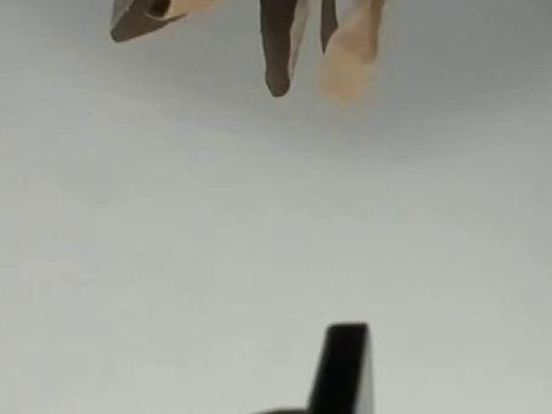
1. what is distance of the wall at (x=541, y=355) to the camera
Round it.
0.82 meters
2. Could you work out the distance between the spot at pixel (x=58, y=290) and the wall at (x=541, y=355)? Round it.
0.44 meters
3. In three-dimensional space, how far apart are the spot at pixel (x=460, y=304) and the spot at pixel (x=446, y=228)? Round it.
0.07 meters
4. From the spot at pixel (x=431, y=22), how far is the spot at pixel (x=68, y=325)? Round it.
0.45 meters
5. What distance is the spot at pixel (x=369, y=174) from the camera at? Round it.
0.79 meters
